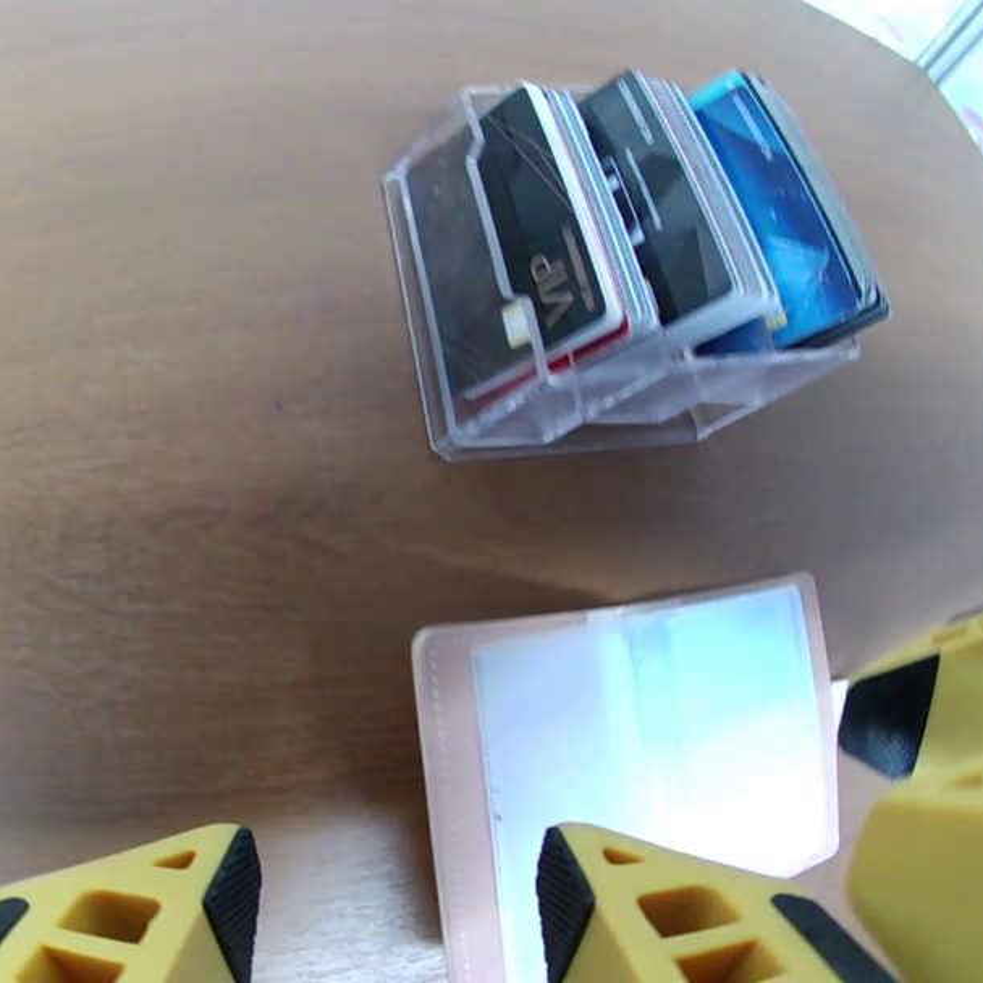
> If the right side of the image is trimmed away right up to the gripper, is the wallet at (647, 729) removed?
yes
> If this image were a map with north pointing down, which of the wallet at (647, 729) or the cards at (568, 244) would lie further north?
the wallet
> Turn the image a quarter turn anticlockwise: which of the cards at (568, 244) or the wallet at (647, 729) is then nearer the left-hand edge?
the cards
